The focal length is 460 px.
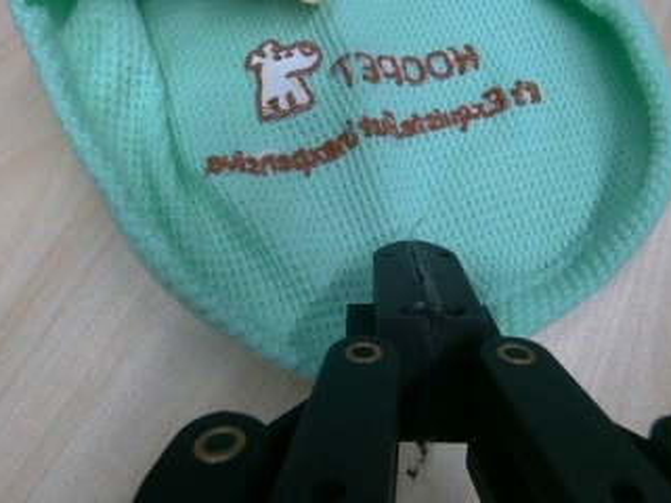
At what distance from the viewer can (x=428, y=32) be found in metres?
0.124

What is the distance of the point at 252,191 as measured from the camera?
0.321 ft

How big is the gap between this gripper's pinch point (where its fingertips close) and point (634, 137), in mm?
72

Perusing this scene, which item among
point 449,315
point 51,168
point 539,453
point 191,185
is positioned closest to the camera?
point 539,453

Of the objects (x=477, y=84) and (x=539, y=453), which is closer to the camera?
(x=539, y=453)

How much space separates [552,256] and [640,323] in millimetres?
39

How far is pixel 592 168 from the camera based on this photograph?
0.110 metres

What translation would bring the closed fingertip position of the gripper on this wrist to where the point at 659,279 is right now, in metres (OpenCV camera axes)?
(0.068, 0.001, 0.003)

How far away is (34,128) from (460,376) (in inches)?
4.79

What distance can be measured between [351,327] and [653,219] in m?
0.088

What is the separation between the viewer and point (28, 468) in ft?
0.335

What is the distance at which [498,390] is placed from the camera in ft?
0.199

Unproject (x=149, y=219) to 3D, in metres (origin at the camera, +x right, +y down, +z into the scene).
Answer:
(-0.037, -0.007, 0.094)

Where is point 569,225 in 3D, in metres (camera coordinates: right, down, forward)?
(0.053, -0.006, 0.099)

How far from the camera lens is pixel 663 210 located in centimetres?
11.5

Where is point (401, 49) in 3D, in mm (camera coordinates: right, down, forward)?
(17, -51, 114)

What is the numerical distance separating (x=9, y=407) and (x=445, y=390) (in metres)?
0.096

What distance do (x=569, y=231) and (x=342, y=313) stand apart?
54 millimetres

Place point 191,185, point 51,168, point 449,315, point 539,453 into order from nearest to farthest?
point 539,453, point 449,315, point 191,185, point 51,168

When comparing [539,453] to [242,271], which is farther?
[242,271]

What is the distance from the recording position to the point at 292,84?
4.08 inches

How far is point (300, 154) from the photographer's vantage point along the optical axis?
10.0 cm

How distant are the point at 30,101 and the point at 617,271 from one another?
0.156 meters

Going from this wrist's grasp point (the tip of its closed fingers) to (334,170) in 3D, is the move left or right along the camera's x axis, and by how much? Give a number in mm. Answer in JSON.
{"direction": "left", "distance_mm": 19}

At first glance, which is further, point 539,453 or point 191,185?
point 191,185

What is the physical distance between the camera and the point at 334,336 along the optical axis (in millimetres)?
91

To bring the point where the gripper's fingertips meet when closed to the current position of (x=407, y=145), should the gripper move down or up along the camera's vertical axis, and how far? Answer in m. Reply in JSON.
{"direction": "up", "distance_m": 0.030}
